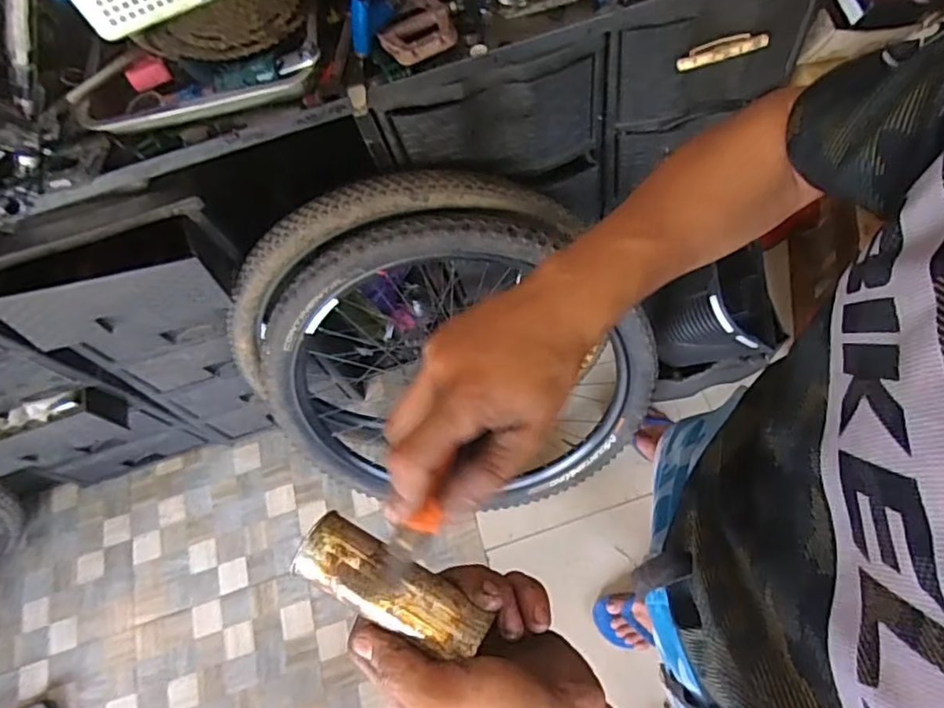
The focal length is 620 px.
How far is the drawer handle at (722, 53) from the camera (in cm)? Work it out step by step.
Edge pixels: (676, 63), (769, 36)
True size ≈ 14.7 cm
Size in pixels = √((769 - 676)² + (63 - 36)²) = 97 px
Distance from the camera = focal length · true size / size in pixels = 620 · 14.7 / 97 = 94.0 cm
